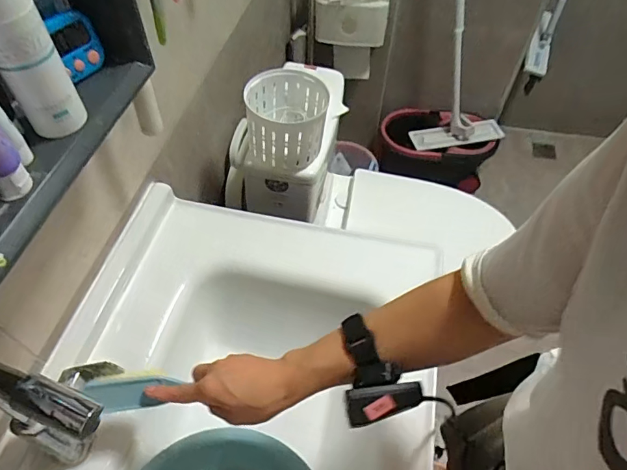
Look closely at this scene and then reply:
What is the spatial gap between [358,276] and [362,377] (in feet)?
1.033

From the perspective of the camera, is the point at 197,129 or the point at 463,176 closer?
the point at 197,129

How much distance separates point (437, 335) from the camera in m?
0.409

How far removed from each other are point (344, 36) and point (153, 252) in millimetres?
1093

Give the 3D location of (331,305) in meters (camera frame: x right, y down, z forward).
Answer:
(0.028, 0.113, 0.720)

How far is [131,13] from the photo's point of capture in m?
0.422

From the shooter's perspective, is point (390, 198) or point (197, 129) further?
point (390, 198)

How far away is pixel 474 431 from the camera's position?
2.167 feet

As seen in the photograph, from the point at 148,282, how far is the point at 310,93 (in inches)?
18.87

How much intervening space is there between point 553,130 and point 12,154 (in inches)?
89.95

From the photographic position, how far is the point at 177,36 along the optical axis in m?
0.775

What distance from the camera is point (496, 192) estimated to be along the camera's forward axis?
2.146 metres

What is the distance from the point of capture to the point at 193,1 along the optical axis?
2.515ft

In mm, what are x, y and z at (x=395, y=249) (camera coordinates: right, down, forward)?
(131, 24, 738)

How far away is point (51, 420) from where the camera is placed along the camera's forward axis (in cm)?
31.6

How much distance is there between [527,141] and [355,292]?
1.739 metres

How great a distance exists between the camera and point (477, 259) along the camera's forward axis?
15.37 inches

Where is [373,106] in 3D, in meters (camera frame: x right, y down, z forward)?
(0.231, -0.500, 1.759)

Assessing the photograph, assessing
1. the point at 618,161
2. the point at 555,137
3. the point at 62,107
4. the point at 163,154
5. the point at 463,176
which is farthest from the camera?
the point at 555,137

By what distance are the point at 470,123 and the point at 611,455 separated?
1.651 metres

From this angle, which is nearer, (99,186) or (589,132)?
(99,186)

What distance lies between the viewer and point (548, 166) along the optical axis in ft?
7.182

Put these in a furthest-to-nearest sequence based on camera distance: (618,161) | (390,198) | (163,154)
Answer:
1. (390,198)
2. (163,154)
3. (618,161)
